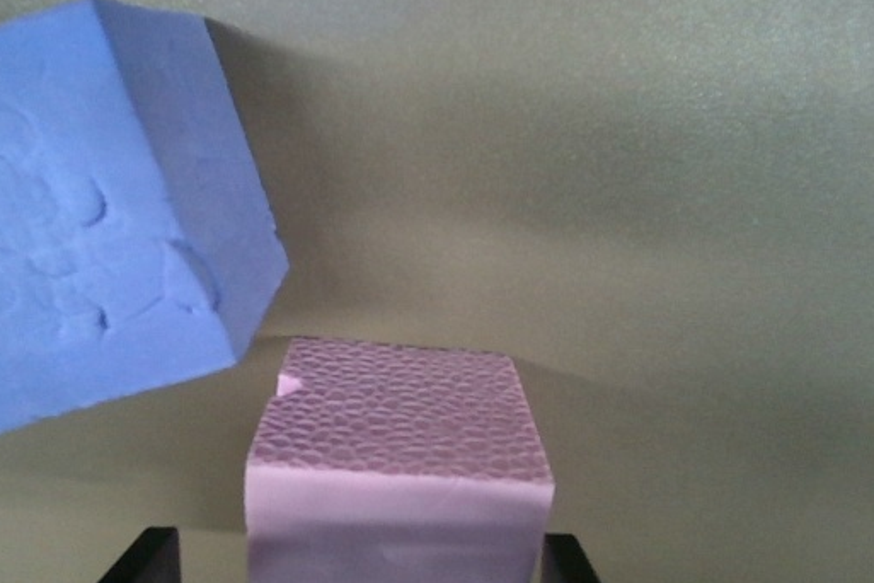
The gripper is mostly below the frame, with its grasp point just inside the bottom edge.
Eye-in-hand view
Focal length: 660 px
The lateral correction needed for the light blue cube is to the left.
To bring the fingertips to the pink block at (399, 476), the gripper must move 1.0 cm to the right, 3.6 cm up and 3.5 cm back.
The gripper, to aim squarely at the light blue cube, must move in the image up.
